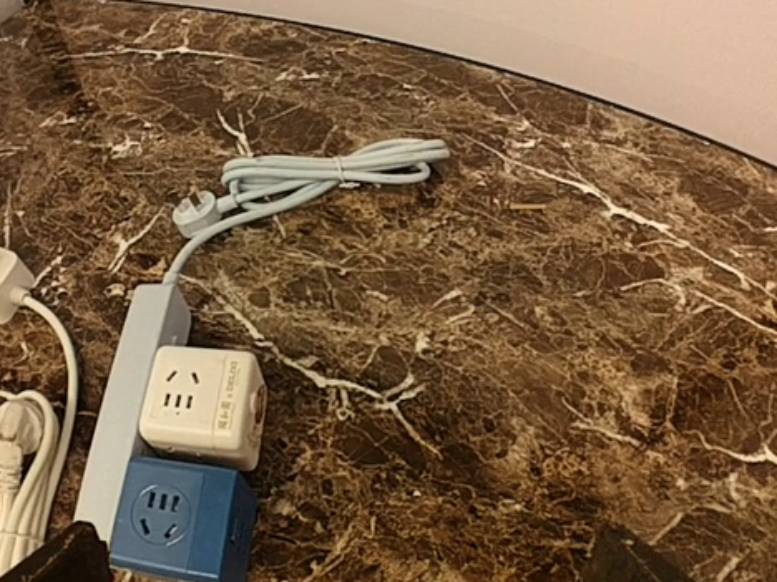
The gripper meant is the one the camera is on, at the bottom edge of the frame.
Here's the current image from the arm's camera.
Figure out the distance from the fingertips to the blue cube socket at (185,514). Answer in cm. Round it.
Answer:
19 centimetres
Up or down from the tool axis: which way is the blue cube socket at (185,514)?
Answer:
down
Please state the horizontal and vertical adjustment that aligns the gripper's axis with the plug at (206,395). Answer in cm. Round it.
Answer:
7 centimetres left, then 9 centimetres down
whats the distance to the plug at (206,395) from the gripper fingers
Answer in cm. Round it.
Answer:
21 centimetres
